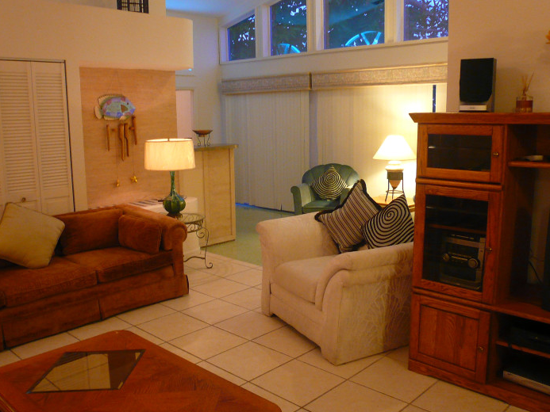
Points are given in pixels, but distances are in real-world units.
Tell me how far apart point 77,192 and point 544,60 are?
3.72 meters

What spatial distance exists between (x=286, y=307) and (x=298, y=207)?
2730 millimetres

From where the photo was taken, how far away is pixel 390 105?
6505 mm

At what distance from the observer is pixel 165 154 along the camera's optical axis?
462 cm

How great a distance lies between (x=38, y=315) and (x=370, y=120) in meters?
4.57

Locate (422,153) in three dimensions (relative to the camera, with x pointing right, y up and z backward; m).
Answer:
(0.81, 0.29, -3.03)

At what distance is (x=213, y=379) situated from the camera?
94.7 inches

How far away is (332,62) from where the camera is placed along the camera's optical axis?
7.16 metres

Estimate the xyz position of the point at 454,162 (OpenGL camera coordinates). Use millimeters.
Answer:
(955, 235, -2937)

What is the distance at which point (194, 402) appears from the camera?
222 cm

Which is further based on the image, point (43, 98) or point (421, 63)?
point (421, 63)

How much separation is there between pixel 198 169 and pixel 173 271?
1.84m

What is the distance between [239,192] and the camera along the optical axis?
8.91 metres

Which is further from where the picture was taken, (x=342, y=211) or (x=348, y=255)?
(x=342, y=211)

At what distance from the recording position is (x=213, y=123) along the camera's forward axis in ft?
29.2

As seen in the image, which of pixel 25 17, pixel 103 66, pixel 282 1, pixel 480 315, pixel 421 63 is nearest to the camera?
pixel 480 315

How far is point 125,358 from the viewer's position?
2.62 metres

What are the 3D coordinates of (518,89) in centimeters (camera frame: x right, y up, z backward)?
(133, 64, -302)

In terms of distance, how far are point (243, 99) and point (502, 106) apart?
5850 mm

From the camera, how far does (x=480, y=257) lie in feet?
9.43

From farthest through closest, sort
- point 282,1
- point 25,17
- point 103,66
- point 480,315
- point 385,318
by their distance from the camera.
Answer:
point 282,1
point 103,66
point 25,17
point 385,318
point 480,315

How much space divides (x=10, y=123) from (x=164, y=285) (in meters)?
1.78

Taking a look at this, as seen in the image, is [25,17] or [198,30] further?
[198,30]
